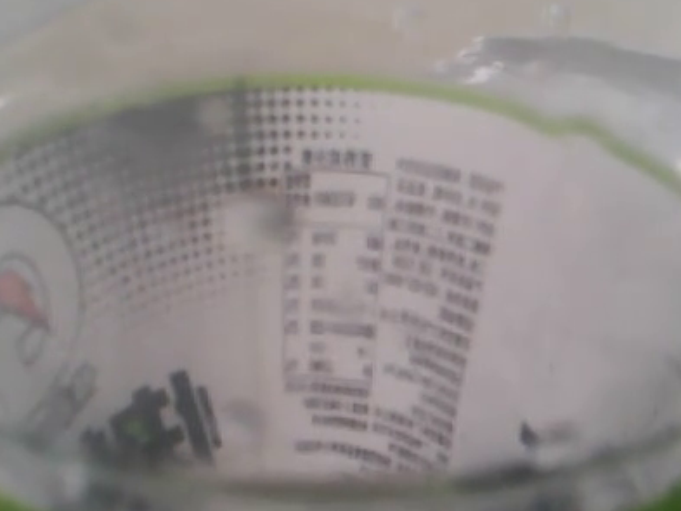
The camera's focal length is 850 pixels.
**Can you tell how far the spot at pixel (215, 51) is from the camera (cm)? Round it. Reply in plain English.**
Somewhere near 45 centimeters.

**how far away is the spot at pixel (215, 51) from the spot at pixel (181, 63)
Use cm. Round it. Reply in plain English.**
It comes to 2 centimeters.

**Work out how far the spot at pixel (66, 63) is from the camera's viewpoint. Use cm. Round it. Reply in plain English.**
45 centimeters from the camera.

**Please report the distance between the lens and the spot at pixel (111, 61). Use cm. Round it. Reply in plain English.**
45 centimeters, roughly.

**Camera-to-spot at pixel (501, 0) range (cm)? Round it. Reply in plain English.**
Somewhere near 46 centimeters.

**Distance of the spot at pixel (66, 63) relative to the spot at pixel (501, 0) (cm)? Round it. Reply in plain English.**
Around 24 centimeters.

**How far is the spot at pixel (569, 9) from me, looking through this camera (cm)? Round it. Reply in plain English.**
Somewhere near 44 centimeters.

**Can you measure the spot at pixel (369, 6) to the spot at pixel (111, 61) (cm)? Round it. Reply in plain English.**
Roughly 14 centimeters in a straight line.

